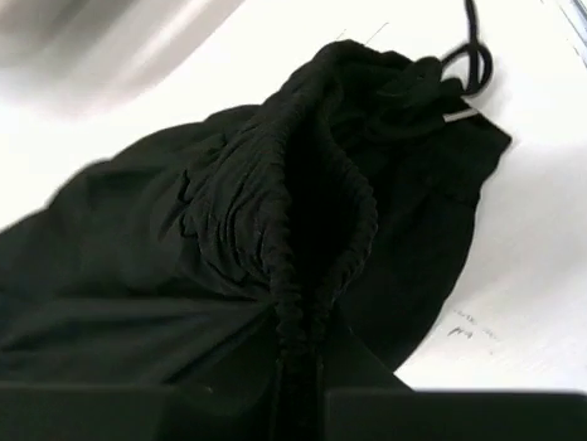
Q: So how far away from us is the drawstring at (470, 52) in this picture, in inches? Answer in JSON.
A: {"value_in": 10.3}
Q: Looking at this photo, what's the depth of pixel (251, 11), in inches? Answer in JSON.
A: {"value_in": 11.1}
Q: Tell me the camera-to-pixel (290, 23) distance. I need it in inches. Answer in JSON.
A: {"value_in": 11.0}
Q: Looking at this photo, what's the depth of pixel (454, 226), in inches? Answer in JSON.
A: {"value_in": 11.1}
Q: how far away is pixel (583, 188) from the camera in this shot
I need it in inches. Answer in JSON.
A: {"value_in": 10.5}
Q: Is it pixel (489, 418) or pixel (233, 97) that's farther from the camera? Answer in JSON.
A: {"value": "pixel (233, 97)"}
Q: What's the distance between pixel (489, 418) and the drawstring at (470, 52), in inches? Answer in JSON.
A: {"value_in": 10.4}
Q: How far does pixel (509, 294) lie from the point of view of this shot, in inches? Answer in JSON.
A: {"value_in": 11.6}
